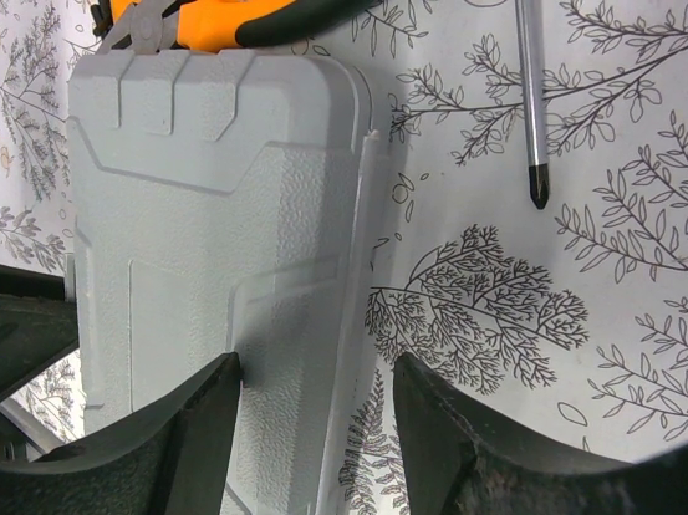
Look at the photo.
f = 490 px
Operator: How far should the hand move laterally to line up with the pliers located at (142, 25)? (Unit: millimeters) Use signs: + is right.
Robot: -68
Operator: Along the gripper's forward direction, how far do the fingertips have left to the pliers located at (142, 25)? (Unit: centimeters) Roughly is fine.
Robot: 12
